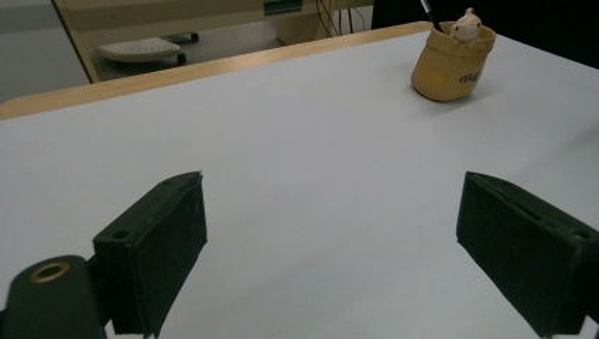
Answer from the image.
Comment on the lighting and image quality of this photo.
The lighting is rather dim and the image looks slightly soft and grainy.

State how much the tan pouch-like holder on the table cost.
Can't tell its price from the photo.

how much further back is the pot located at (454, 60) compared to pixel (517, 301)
about 278 millimeters

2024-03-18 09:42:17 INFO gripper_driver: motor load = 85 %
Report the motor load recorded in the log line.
85 %

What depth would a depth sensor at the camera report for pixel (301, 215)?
about 249 millimeters

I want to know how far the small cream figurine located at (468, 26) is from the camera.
about 323 millimeters

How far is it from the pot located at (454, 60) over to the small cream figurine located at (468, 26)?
about 40 millimeters

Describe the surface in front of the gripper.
A white tabletop with a light wooden edge.

